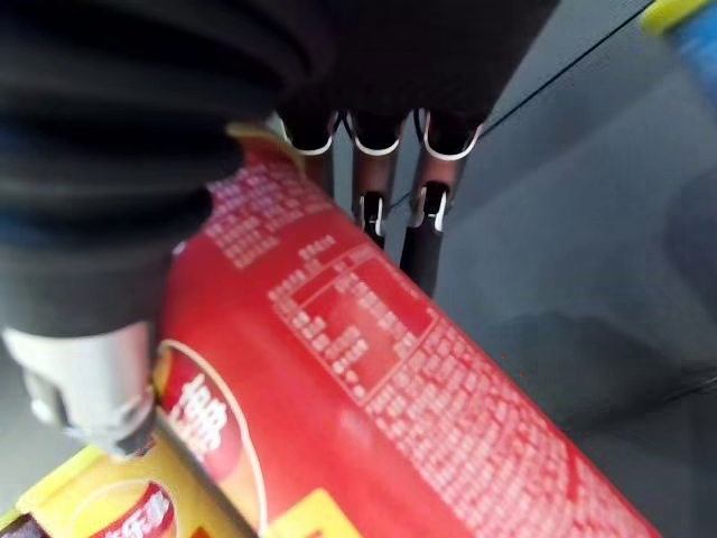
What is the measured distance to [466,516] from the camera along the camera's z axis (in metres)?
0.071

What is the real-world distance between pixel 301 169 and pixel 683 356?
0.315m

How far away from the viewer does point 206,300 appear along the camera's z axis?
0.076m

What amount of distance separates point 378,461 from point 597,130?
297 mm

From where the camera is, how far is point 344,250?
8.6 cm

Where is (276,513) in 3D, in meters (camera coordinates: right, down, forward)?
(-0.013, 0.044, 0.068)

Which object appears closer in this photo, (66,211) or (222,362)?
(66,211)

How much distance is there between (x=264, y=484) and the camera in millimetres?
69

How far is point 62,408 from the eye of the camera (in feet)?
0.223

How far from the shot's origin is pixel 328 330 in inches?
3.04

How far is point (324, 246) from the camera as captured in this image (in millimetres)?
85

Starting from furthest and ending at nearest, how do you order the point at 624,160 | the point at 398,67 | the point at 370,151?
the point at 624,160, the point at 370,151, the point at 398,67

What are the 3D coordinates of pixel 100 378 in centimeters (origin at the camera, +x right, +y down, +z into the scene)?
(-4.4, 1.7, 6.5)

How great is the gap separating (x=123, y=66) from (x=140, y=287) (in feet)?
0.111

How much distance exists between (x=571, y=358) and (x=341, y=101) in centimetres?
32.0

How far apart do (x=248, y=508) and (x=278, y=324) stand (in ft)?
0.120

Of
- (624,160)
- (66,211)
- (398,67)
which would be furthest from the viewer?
(624,160)

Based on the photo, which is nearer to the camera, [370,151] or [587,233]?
[370,151]

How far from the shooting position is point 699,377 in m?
0.254

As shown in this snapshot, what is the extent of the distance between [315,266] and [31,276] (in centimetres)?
5.0

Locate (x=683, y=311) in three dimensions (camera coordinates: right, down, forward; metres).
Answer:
(0.244, 0.018, 0.251)

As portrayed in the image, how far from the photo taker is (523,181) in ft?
0.970
